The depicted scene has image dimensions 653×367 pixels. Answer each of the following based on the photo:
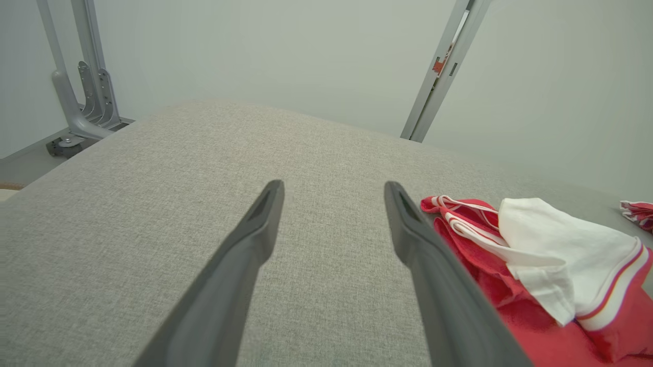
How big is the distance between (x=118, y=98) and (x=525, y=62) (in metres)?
1.27

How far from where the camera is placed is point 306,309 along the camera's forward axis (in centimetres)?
18.4

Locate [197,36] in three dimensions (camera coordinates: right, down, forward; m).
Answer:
(-0.372, -0.401, 0.703)

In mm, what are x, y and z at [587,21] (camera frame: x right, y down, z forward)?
(668, -393, 588)

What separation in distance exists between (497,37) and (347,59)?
15.56 inches

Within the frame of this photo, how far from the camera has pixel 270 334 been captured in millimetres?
168

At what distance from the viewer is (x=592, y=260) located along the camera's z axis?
20.8 centimetres

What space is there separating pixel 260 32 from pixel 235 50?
0.09 meters

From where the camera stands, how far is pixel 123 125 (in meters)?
0.87

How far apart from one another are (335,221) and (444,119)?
66.4 centimetres

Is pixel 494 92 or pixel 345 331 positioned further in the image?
pixel 494 92

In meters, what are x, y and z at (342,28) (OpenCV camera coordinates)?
(0.044, -0.394, 0.661)

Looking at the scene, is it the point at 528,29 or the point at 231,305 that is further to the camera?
the point at 528,29

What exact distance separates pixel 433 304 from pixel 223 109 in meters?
0.45

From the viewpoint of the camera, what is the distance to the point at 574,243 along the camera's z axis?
0.21 m

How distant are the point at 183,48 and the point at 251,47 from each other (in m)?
0.21

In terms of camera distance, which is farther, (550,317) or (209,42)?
(209,42)

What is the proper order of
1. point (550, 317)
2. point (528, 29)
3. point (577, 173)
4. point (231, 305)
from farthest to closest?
point (577, 173)
point (528, 29)
point (550, 317)
point (231, 305)

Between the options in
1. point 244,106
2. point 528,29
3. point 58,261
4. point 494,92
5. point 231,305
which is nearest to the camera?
point 231,305

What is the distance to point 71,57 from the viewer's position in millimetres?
710

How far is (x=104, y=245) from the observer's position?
189 millimetres

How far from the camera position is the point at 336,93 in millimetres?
755

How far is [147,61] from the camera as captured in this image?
2.470ft
